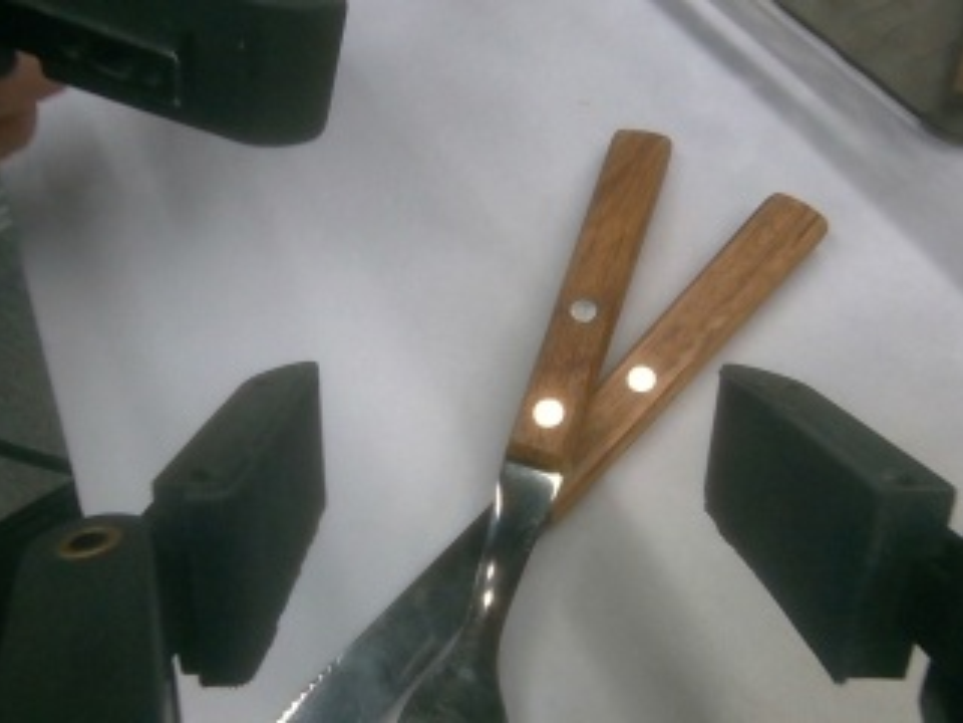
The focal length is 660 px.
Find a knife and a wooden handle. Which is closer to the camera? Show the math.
Knife: at (371, 673), depth ≈ 13.7 cm
Wooden handle: at (624, 203), depth ≈ 16.2 cm
Compare the depths: 13.7 < 16.2
Closer: knife
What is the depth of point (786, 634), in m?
0.13
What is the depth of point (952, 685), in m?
0.06
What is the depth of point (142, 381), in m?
0.18
